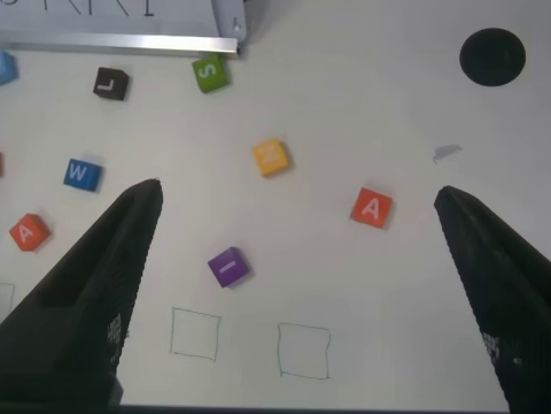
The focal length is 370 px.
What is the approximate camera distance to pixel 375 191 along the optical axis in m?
0.365

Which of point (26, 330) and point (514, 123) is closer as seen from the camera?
point (26, 330)

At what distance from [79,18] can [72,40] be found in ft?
0.086

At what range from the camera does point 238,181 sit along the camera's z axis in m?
0.385

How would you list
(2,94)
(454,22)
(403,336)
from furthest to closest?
(2,94) → (454,22) → (403,336)

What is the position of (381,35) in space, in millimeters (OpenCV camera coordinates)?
(108, -175, 382)

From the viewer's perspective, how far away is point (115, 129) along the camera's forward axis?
41.1cm

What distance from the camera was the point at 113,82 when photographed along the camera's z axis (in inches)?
15.73

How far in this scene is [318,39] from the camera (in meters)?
0.390

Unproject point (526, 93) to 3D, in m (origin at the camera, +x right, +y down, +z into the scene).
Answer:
(0.239, -0.108, 0.357)

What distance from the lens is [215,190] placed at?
387 mm

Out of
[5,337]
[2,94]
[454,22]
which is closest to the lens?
[5,337]

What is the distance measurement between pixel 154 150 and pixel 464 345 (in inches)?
14.24

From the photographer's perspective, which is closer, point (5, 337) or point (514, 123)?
point (5, 337)

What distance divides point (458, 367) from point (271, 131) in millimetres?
285

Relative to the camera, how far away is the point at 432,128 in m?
0.365

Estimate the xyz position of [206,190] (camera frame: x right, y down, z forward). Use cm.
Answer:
(-7.2, -1.7, 38.8)

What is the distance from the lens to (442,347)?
341 millimetres

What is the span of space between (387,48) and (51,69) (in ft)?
1.248

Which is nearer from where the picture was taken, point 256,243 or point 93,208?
point 256,243

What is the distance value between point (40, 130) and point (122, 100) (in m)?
0.106

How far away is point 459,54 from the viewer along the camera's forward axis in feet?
1.209

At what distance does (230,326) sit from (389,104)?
272mm
